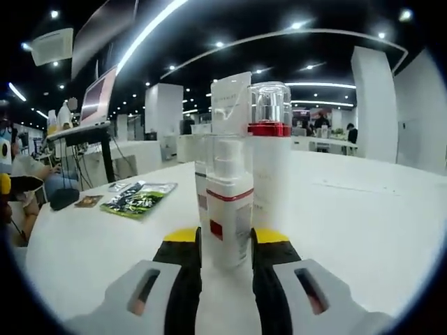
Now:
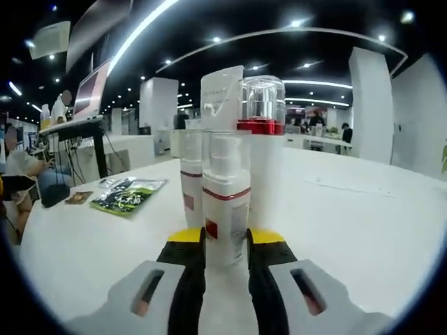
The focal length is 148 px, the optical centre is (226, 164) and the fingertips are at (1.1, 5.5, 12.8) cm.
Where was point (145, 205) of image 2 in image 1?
[157, 208]
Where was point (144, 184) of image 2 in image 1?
[154, 188]
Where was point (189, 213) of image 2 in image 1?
[204, 215]
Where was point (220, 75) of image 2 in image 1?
[229, 81]
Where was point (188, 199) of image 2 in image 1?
[203, 200]
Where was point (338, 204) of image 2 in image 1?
[344, 204]
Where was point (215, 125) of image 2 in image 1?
[226, 129]
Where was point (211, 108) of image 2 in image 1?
[222, 113]
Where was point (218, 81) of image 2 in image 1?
[228, 87]
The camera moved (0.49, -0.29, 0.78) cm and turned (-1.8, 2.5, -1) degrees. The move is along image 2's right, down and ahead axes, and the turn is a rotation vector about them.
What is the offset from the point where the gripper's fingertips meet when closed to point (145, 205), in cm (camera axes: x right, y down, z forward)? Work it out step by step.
In image 1: (157, 208)
Lens distortion: too large to triangulate
Estimated depth ≈ 21.7 cm
Right of the camera ≈ -13.7 cm
Down from the camera ≈ 7.1 cm
Offset = (right, down, depth) − fingertips = (-13.7, 7.1, 21.7) − (1.1, 5.5, 12.8) = (-14.8, 1.6, 8.9) cm
Is that point where the fingertips would close? no
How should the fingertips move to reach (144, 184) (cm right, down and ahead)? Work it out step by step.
In image 1: (154, 188)
Lens distortion: too large to triangulate
Estimated depth ≈ 29.7 cm
Right of the camera ≈ -18.7 cm
Down from the camera ≈ 4.7 cm
Offset = (right, down, depth) − fingertips = (-18.7, 4.7, 29.7) − (1.1, 5.5, 12.8) = (-19.8, -0.8, 16.9) cm
Is that point where the fingertips would close? no
